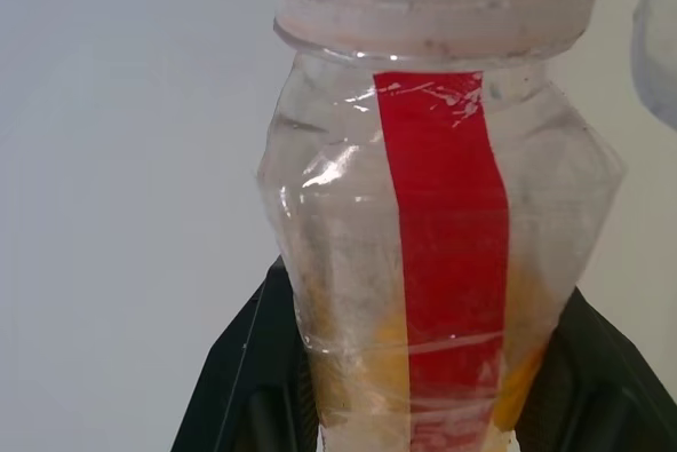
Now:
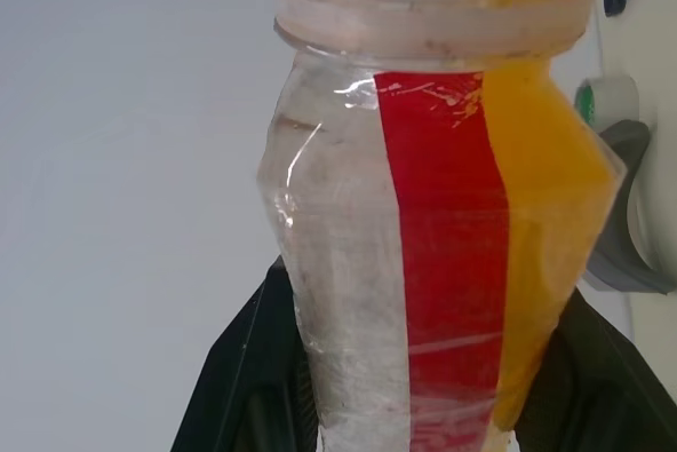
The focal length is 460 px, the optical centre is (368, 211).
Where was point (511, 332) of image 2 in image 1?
on the gripper
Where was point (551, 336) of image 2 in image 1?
on the gripper
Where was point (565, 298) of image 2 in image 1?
on the gripper
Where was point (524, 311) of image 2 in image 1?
on the gripper
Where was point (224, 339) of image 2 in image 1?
on the gripper
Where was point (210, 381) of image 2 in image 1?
on the gripper
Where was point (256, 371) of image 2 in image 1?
on the gripper
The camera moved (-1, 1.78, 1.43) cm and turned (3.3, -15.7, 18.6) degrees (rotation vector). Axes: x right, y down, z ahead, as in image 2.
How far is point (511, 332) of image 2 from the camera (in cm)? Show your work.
Same point in image 1: it moves with the camera, so can't triangulate
Depth ≈ 6.3 cm
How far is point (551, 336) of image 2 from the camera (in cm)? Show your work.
Same point in image 1: it moves with the camera, so can't triangulate
Depth ≈ 6.6 cm
